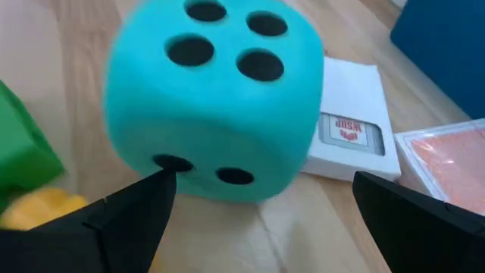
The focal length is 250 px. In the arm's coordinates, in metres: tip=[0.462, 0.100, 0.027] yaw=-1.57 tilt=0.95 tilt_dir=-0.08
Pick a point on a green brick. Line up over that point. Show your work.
Green brick: pixel (31, 165)
Where the gripper would land: (266, 179)
Gap right in the picture ≈ -0.110 m
Gap up in the picture ≈ 0.007 m
Picture right, in the arm's axes = (cos(yaw), sin(yaw)) = (cos(-1.57), sin(-1.57)) = (0.001, -1.000)
Picture up, in the arm's axes = (-sin(yaw), cos(yaw)) = (1.000, 0.001)
Move = gap right * picture right + gap up * picture up = -0.110 * (0.001, -1.000) + 0.007 * (1.000, 0.001) = (0.007, 0.110) m
Target = tip + move = (0.462, 0.100) + (0.007, 0.110) = (0.469, 0.210) m
Distance to move = sqrt(0.007^2 + 0.110^2) = 0.110 m
Lined up before the move (within 0.02 m)? 0.110 >= 0.02, so no
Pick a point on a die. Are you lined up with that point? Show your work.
Die: pixel (213, 95)
Where the gripper would land: (266, 179)
Gap right in the picture ≈ -0.025 m
Gap up in the picture ≈ 0.008 m
Picture right, in the arm's axes = (cos(yaw), sin(yaw)) = (cos(-1.57), sin(-1.57)) = (0.001, -1.000)
Picture up, in the arm's axes = (-sin(yaw), cos(yaw)) = (1.000, 0.001)
Move = gap right * picture right + gap up * picture up = -0.025 * (0.001, -1.000) + 0.008 * (1.000, 0.001) = (0.008, 0.025) m
Target = tip + move = (0.462, 0.100) + (0.008, 0.025) = (0.470, 0.125) m
Distance to move = sqrt(0.008^2 + 0.025^2) = 0.026 m
Lined up (within 0.02 m)? 0.026 >= 0.02, so no
